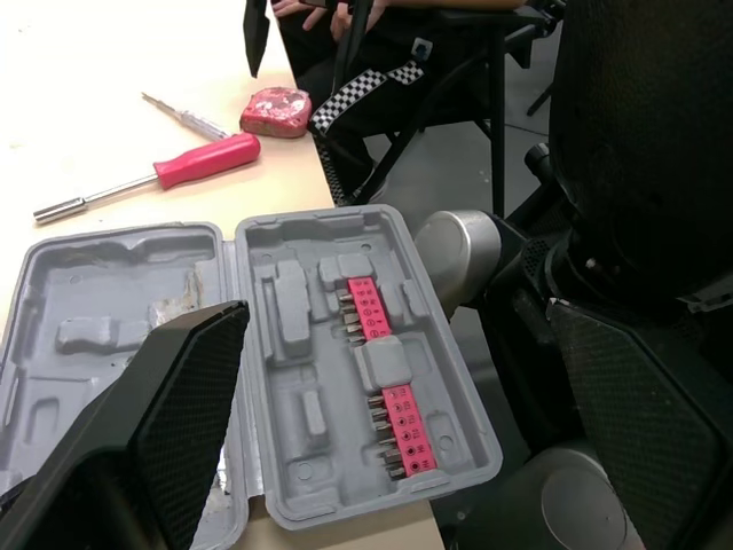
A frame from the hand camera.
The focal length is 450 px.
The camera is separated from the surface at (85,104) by forty-two centimetres.
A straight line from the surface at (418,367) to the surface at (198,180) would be twenty-four centimetres long.
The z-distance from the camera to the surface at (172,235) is thirty centimetres.
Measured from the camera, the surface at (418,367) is twenty-seven centimetres away.
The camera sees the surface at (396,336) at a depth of twenty-eight centimetres.
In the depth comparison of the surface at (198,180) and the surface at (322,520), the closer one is the surface at (322,520).
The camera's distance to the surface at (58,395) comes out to twenty-four centimetres.
